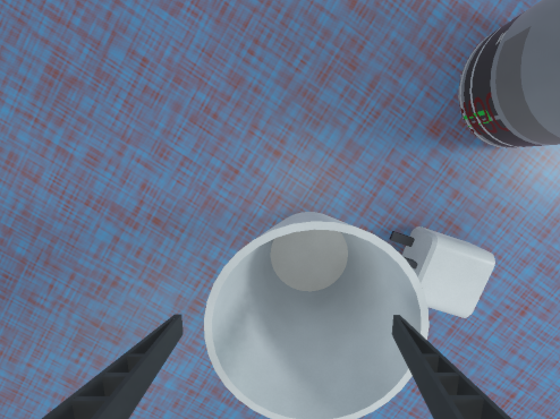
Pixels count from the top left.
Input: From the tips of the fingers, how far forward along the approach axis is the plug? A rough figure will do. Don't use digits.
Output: Seven centimetres.
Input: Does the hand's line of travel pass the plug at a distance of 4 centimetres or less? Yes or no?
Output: No.
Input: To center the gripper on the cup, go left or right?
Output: Right.
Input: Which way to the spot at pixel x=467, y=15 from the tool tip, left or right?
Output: Right.
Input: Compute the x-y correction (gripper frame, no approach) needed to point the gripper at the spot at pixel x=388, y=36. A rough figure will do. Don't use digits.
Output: Six centimetres to the right, fourteen centimetres up.
